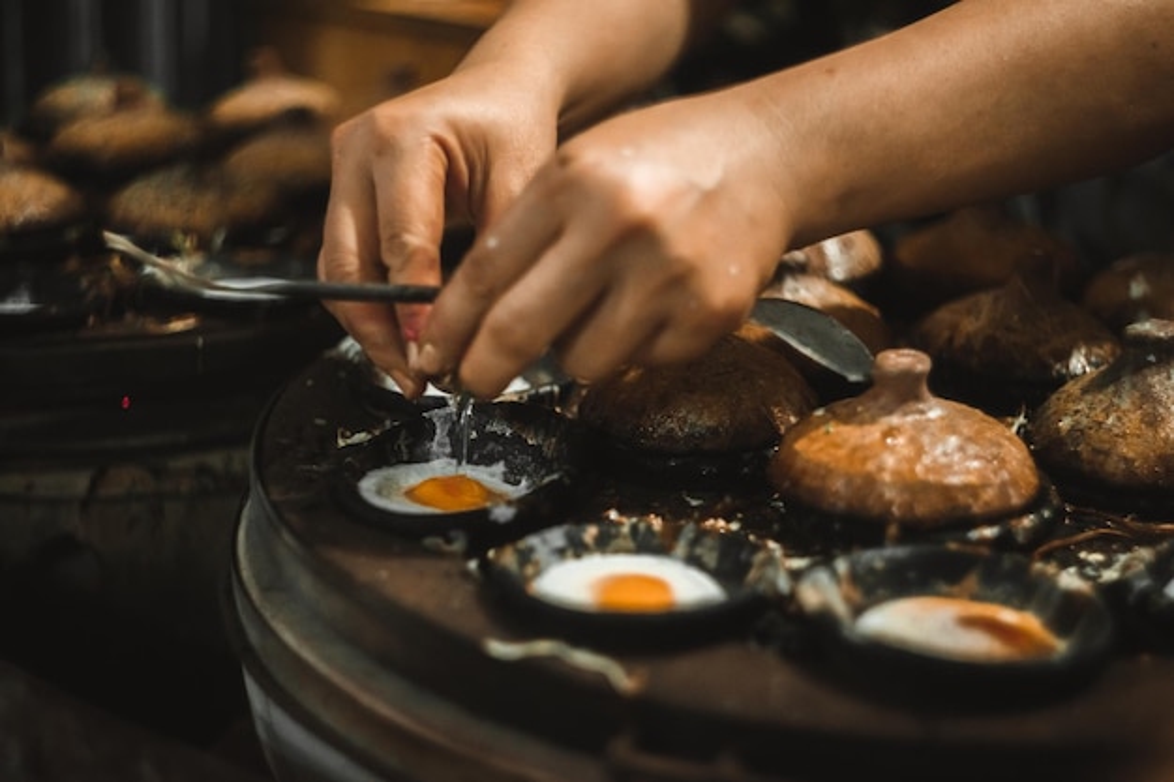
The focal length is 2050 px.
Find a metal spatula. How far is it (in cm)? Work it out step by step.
Position in the image: (767, 310)
Edge pixels: (109, 248), (863, 344)
Apparent size = sqrt((863 - 109)**2 + (344 - 248)**2) = 760 px
Physical size ~ 27.2 cm
Distance from the camera = focal length * physical size / apparent size = 2050 * 27.2 / 760 = 73.4 cm
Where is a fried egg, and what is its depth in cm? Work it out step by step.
Position in the image: (959, 629)
Edge pixels: (857, 617), (1060, 640)
Apparent size = sqrt((1060 - 857)**2 + (640 - 617)**2) = 204 px
Physical size ~ 5.5 cm
Distance from the camera = focal length * physical size / apparent size = 2050 * 5.5 / 204 = 55.3 cm
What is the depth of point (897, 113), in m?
0.633
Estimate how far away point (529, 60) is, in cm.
75.3
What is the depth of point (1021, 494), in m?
0.615
